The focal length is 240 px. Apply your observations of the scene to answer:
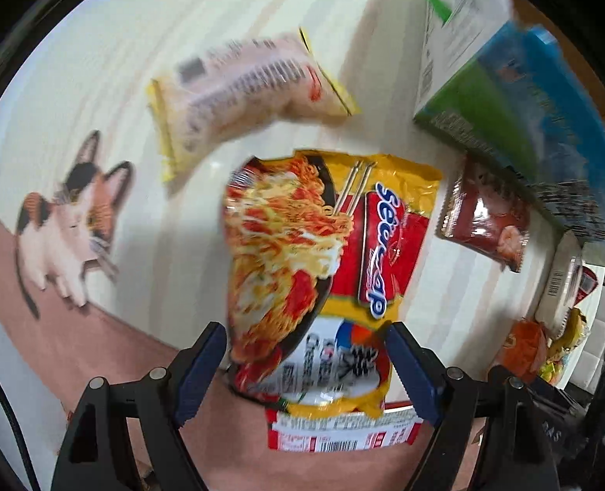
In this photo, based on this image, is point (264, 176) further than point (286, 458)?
No

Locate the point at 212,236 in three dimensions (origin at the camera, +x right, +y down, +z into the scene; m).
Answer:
(-0.050, -0.005, 0.126)

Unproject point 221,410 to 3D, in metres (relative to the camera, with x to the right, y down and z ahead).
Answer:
(-0.060, 0.120, 0.136)

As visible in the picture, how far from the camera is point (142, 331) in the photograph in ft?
0.426

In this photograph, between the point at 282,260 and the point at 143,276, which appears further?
the point at 143,276

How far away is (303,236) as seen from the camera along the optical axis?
0.105 m

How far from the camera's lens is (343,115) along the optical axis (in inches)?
4.73

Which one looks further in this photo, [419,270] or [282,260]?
[419,270]

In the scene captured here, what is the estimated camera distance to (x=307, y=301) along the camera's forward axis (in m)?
0.107

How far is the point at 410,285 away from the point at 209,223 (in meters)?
0.120

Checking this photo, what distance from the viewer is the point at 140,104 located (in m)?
0.118

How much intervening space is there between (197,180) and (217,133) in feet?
0.097

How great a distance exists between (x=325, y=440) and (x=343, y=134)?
8.31 inches

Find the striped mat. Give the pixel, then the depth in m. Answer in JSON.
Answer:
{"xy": [178, 243], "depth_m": 0.126}

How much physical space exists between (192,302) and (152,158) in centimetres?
9.4

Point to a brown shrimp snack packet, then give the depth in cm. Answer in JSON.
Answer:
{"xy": [486, 216], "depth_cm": 12.3}

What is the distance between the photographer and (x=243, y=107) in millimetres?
115

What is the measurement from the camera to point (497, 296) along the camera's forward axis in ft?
0.430

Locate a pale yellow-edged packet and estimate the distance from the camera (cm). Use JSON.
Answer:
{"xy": [249, 92], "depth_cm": 11.1}

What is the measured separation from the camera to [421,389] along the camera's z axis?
0.066m
